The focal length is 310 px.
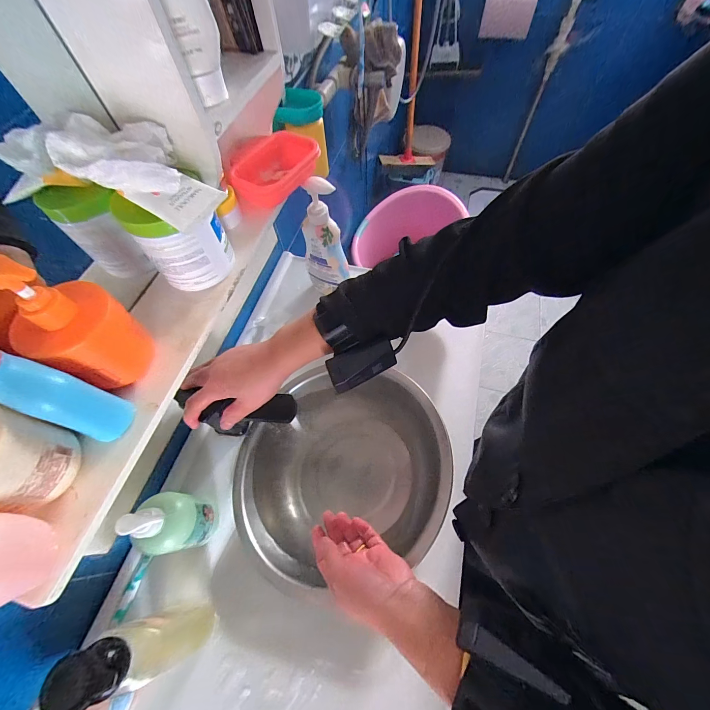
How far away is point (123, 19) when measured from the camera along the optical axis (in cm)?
24.4

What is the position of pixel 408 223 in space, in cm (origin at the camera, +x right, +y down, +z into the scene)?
(25.3, -61.9, 148.0)

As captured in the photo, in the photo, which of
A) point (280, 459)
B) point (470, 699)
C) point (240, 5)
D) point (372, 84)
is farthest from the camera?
point (372, 84)

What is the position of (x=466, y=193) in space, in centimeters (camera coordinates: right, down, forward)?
(71.9, -104.8, 203.4)

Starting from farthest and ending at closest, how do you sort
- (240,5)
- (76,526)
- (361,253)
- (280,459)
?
1. (361,253)
2. (280,459)
3. (240,5)
4. (76,526)

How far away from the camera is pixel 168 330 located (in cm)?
35.9

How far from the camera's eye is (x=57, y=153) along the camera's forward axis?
267 mm

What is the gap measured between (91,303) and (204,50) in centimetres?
26.2

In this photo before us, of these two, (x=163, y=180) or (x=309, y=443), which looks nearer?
(x=163, y=180)

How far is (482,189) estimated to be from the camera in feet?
6.62

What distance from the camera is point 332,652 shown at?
0.43 meters

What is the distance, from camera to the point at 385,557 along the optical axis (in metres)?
0.34

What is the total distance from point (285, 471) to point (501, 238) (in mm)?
479

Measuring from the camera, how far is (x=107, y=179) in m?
0.28

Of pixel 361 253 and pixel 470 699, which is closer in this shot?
pixel 470 699

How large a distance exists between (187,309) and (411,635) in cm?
39.5

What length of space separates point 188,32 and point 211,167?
10.7cm

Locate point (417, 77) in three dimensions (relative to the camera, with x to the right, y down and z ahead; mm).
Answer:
(266, -1187, 1343)

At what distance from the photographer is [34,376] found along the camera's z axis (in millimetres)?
236

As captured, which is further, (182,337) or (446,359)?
(446,359)

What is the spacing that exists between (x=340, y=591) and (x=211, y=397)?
23.3cm

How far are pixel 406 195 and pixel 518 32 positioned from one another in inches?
34.02

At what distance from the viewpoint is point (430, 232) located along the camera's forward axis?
5.114 ft
